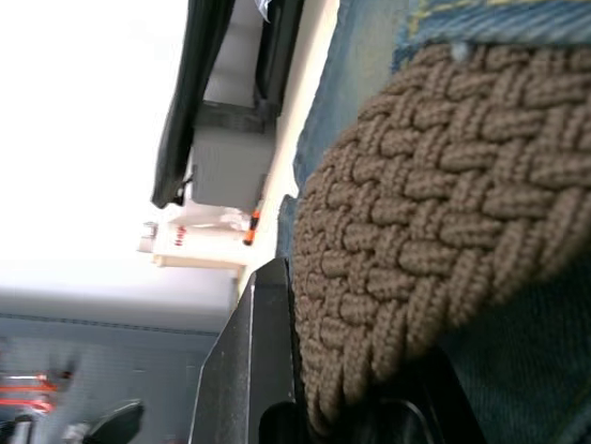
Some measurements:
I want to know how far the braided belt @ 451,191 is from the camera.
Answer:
5.5 cm
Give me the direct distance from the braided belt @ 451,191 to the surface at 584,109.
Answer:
2.0 cm
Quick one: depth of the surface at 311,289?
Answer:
6.4 cm
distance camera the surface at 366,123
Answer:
6.6 cm
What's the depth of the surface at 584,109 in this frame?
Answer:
5.4 cm
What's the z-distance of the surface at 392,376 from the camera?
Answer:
5.4 cm
